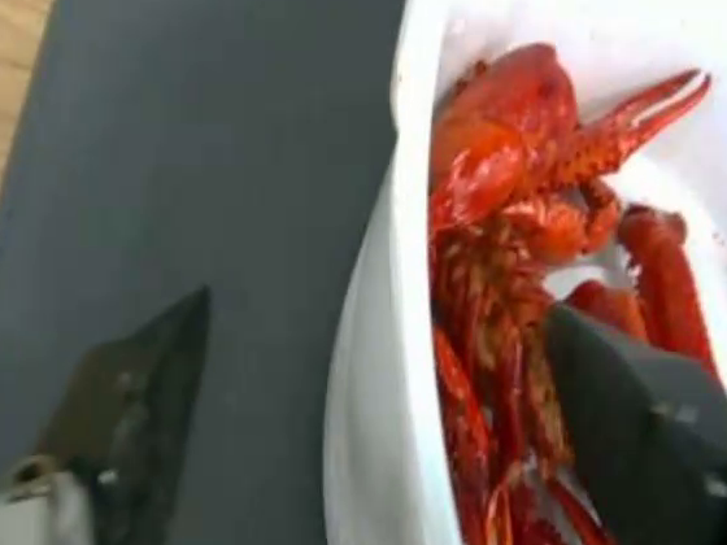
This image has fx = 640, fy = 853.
Distance of the point at x=571, y=151 from the lens? 0.185 meters
Distance of the point at x=675, y=162 from the lens? 0.216 meters
Distance of the point at x=325, y=234 from the lens? 0.190 meters
Distance of the point at x=204, y=182 from the lens? 0.180 meters
Distance of the point at x=691, y=74 from the lens? 0.201 meters
Distance of the point at x=473, y=404 from the lens? 0.151 meters
What's the distance to the point at x=235, y=100 from the camera position? 0.193 meters
